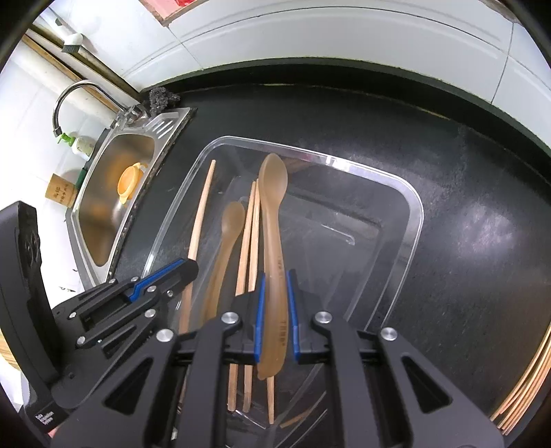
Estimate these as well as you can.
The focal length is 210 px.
Q: What is the Euclidean distance between pixel x=220, y=224 and pixel x=150, y=295?
A. 21.3 cm
B. 6.7 cm
C. 12.0 cm
A: C. 12.0 cm
Q: Depth of pixel x=183, y=353 from the viewer?
A. 11.4 cm
B. 6.1 cm
A: B. 6.1 cm
Q: How far is pixel x=220, y=224 from where the picture was taken?
A. 22.0 cm
B. 11.0 cm
C. 31.1 cm
D. 15.5 cm
A: A. 22.0 cm
Q: Which object lies further away from the lens, pixel x=433, y=350 or pixel x=358, y=339?
A. pixel x=358, y=339
B. pixel x=433, y=350
A: B. pixel x=433, y=350
Q: If I drew a straight line from pixel x=183, y=353 to pixel x=124, y=182, how long would it be?
A. 136.1 cm
B. 69.7 cm
A: B. 69.7 cm
Q: Which of pixel x=150, y=295 and pixel x=124, y=182 is at the greater distance from the camera?
A. pixel x=150, y=295
B. pixel x=124, y=182
A: B. pixel x=124, y=182
